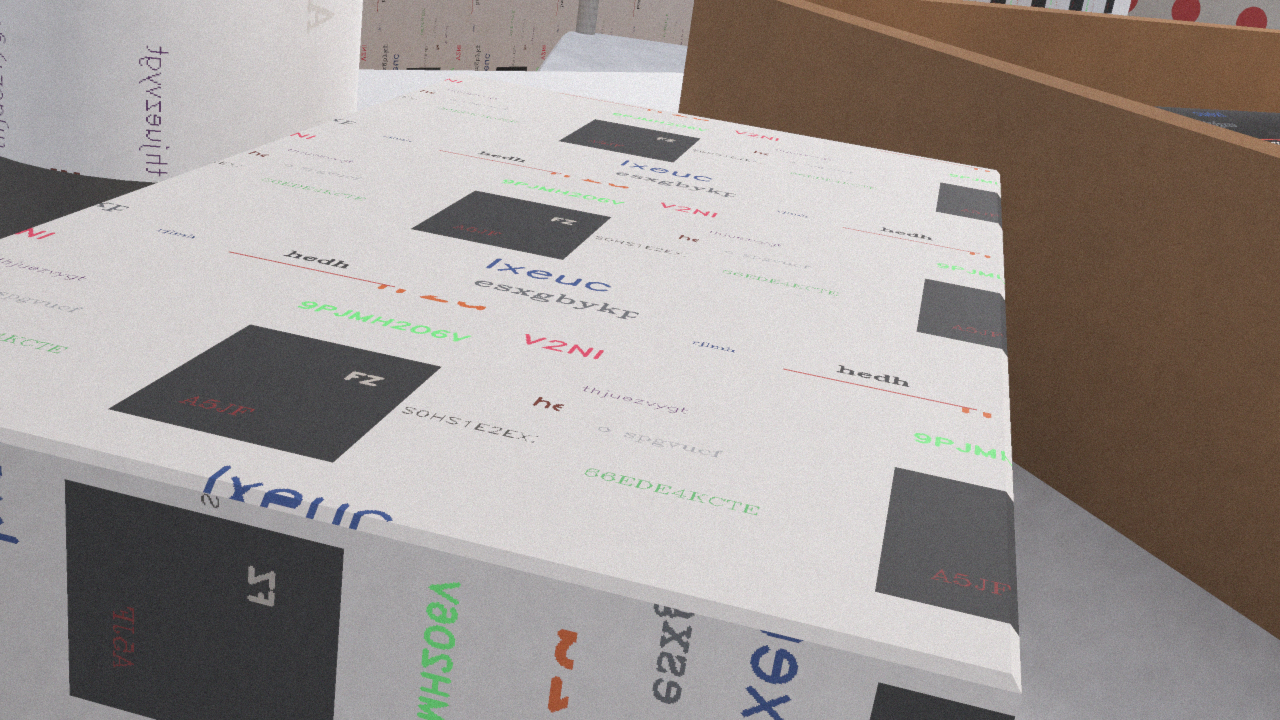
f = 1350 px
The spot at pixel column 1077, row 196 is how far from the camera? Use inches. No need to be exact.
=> 10 inches.
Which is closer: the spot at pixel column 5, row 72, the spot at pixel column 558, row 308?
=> The spot at pixel column 558, row 308.
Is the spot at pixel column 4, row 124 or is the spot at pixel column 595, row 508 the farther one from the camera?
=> The spot at pixel column 4, row 124.
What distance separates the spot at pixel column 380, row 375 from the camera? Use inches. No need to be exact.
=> 5 inches.
